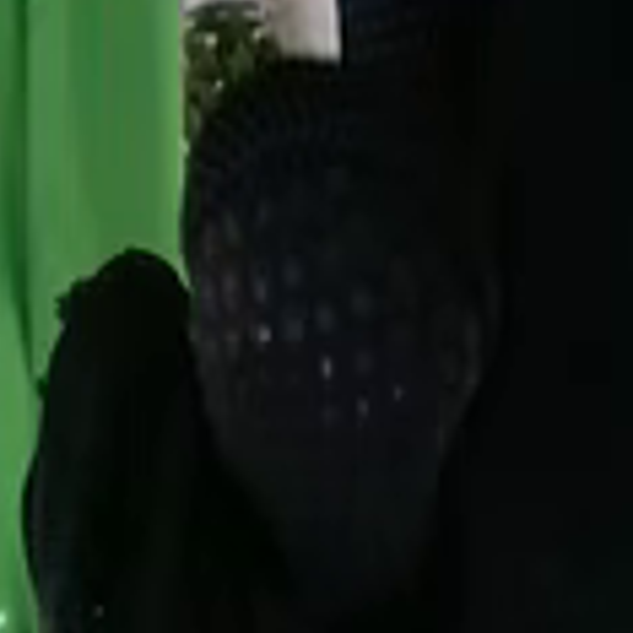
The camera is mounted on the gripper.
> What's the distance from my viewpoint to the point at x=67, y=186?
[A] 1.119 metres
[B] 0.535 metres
[A] 1.119 metres
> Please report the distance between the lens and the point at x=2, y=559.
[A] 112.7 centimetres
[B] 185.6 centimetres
[A] 112.7 centimetres
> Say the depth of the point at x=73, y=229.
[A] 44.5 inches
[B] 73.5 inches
[A] 44.5 inches
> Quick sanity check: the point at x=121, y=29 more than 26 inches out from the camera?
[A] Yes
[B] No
[A] Yes
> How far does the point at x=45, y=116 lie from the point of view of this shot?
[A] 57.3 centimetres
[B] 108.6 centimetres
[B] 108.6 centimetres
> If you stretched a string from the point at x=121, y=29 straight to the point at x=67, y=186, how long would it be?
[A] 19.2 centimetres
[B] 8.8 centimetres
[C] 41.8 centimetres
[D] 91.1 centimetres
[A] 19.2 centimetres
